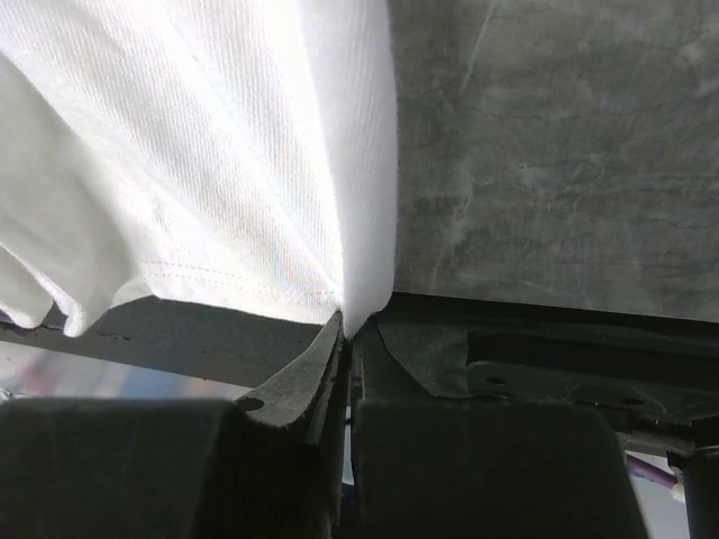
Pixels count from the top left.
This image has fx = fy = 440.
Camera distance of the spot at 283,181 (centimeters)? about 9.6 cm
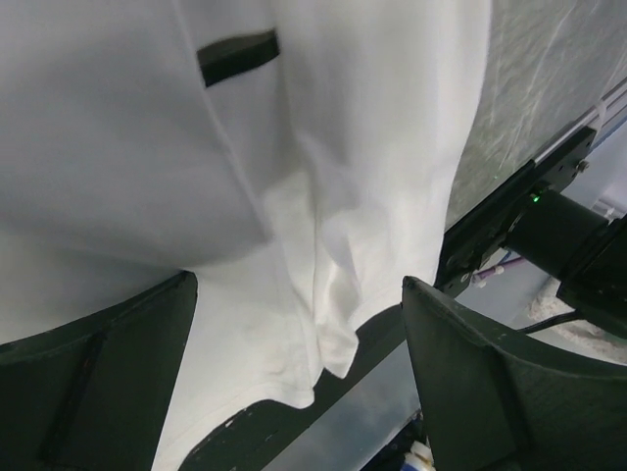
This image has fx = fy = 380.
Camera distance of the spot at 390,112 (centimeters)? about 16.8 cm
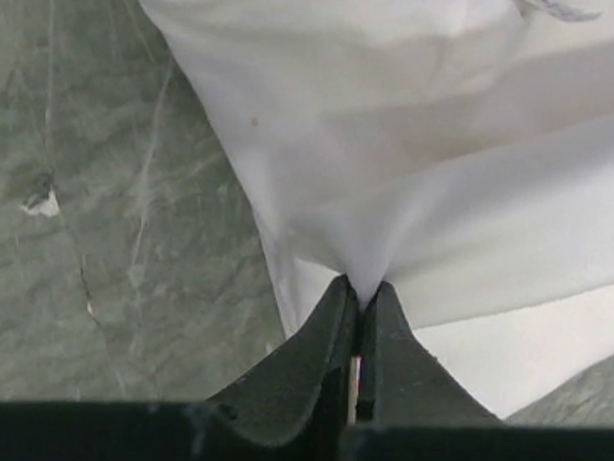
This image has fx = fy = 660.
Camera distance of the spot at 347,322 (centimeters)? about 11.5 cm
